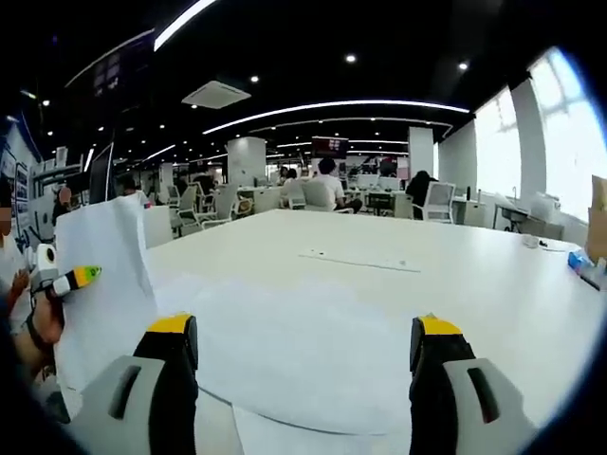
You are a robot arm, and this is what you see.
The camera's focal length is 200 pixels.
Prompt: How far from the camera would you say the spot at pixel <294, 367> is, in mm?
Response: Approximately 178 mm

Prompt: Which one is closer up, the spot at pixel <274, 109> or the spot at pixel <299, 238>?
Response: The spot at pixel <299, 238>

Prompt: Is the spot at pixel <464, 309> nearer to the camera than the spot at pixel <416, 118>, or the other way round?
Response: The spot at pixel <464, 309>

